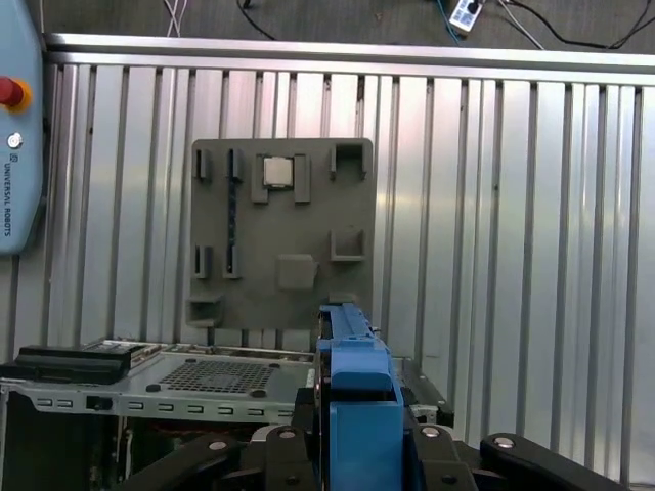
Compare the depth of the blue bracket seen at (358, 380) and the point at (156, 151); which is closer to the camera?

blue bracket seen at (358, 380)

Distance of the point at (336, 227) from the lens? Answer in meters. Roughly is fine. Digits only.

0.46

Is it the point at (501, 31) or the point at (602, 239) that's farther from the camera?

point at (501, 31)

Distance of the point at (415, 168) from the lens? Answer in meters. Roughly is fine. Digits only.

0.47

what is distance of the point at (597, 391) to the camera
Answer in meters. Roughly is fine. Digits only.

0.46

